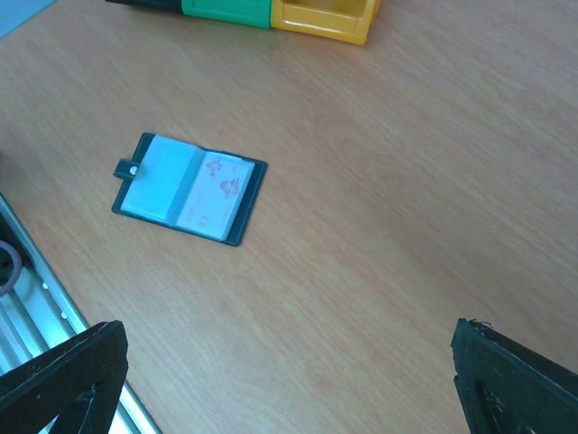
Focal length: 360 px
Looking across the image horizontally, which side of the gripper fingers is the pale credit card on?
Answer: Left.
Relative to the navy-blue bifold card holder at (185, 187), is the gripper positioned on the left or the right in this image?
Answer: Right.
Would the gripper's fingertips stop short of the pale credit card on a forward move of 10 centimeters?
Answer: Yes.
